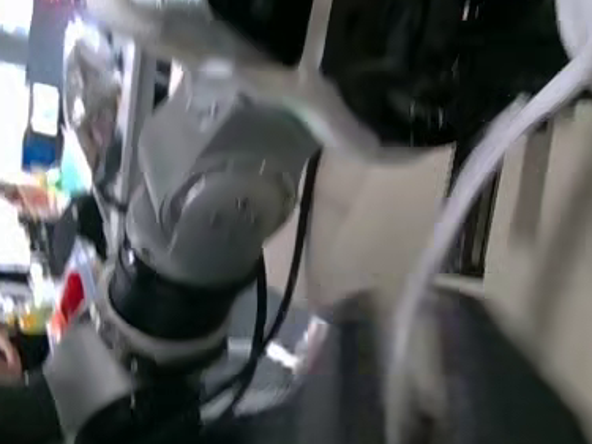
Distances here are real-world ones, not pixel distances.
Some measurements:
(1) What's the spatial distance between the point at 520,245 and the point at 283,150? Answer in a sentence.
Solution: The distance is about 3.7 in.
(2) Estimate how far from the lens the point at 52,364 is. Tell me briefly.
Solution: Roughly 12.7 in.
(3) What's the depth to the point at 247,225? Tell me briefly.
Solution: Depth: 9.8 in.
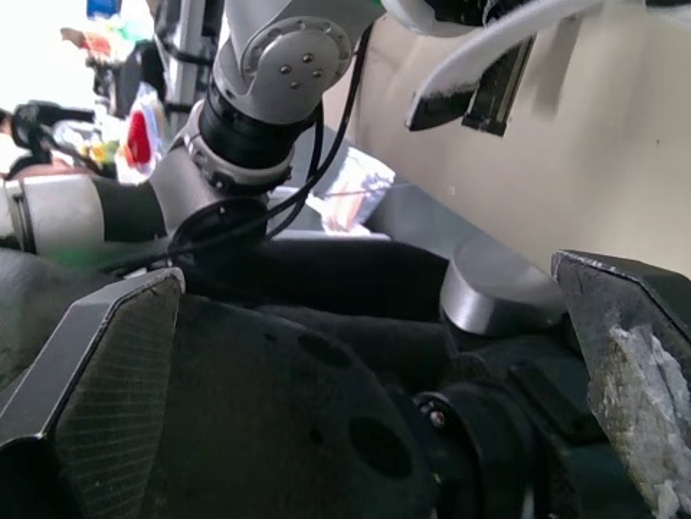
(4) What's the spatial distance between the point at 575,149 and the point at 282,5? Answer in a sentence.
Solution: The distance is about 5.3 in.
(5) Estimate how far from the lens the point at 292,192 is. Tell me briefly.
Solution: Roughly 14.6 in.
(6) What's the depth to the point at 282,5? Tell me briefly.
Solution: Depth: 9.0 in.
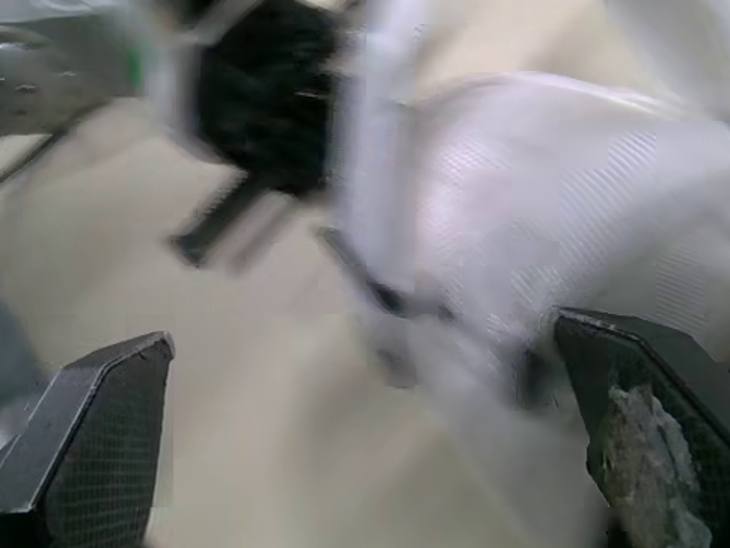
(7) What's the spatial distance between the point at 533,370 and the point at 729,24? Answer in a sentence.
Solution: The distance is about 3.0 in.
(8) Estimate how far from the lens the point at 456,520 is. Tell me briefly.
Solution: Roughly 6.6 in.
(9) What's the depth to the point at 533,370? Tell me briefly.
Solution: Depth: 4.4 in.
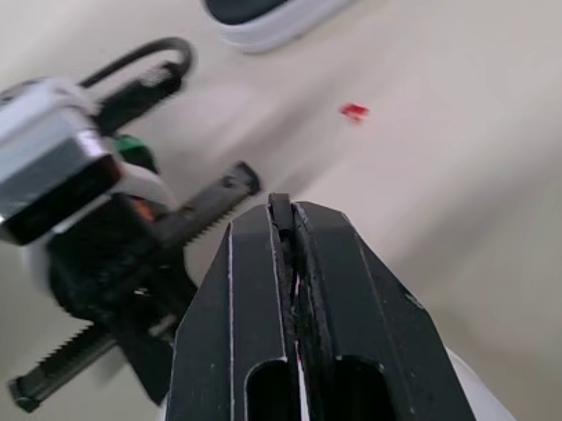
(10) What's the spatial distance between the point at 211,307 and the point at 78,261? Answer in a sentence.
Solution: The distance is about 5.4 in.
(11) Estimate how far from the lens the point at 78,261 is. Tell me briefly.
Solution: Roughly 7.6 in.
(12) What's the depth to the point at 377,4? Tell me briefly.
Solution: Depth: 11.1 in.
